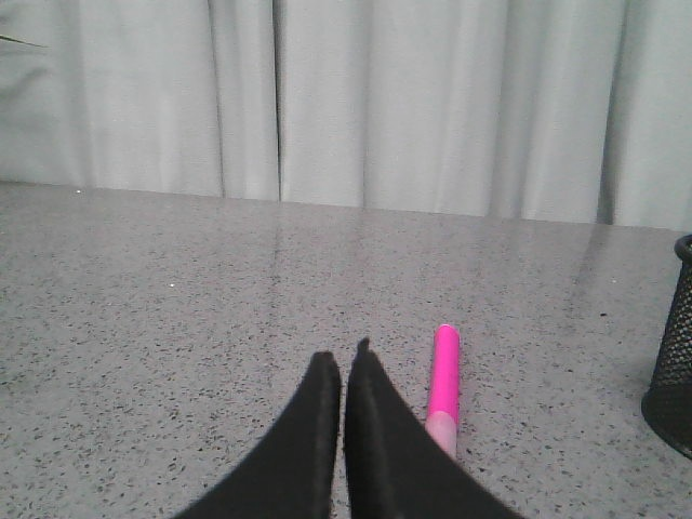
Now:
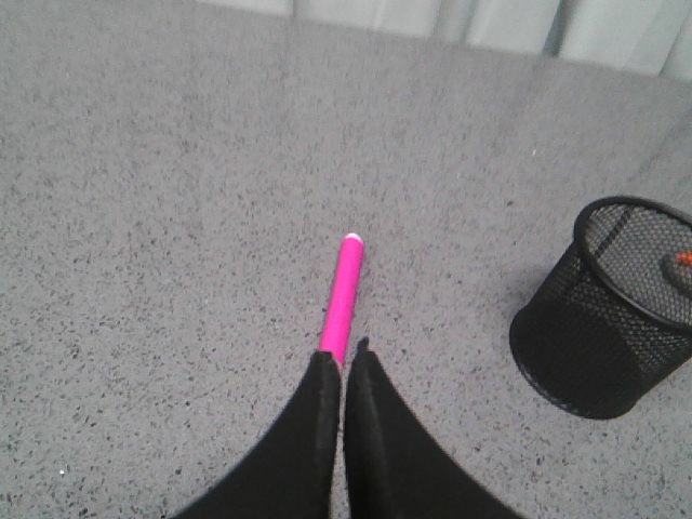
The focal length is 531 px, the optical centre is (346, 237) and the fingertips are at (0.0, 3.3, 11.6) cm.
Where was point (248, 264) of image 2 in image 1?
[342, 353]
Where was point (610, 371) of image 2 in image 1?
out of view
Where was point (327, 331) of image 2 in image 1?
[432, 405]
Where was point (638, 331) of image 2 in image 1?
out of view
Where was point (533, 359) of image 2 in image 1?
[678, 430]
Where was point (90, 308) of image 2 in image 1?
[190, 383]
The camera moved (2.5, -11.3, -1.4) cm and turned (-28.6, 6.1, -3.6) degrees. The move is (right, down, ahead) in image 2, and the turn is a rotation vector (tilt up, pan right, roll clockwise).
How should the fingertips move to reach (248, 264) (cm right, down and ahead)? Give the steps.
Same point in image 1: (342, 353)
Lens distortion: small
With the camera's turn undone = (342, 353) rotated by (28.6, -6.1, 3.6) degrees = (285, 79)
Shift in y = 79 - 264 = -185 px
Pixels from centre = 79 - 237 = -158 px
Depth = (focal length * move down - pixels from centre * move ahead) / shift = (531 * (-11.3) - (-158) * (-1.4)) / (-185) = (-6000.3 - 221.2) / (-185) = -6221.5 / (-185) = 33.6 cm
Right of the camera = (x - centre x) * depth / focal length = (248 - 346) * 33.6 / 531 = -6.2 cm
Down from the camera = (y - centre y) * depth / focal length = (264 - 237) * 33.6 / 531 = 1.7 cm
From the fingertips = (right, down, depth) - fingertips = (-6.2, 1.7, 33.6) - (0.0, 3.3, 11.6) = (-6.2, -1.6, 22.0) cm
If I closed now, would that point be between the fingertips? no
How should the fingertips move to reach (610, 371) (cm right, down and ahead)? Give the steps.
Same point in image 1: out of view, so can't triangulate
Depth: about 27.7 cm
Right of the camera: about 13.6 cm
Down from the camera: about 6.9 cm
From the fingertips = (right, down, depth) - fingertips = (13.6, 6.9, 27.7) - (0.0, 3.3, 11.6) = (13.6, 3.6, 16.1) cm
If I closed now, would that point be between the fingertips? no
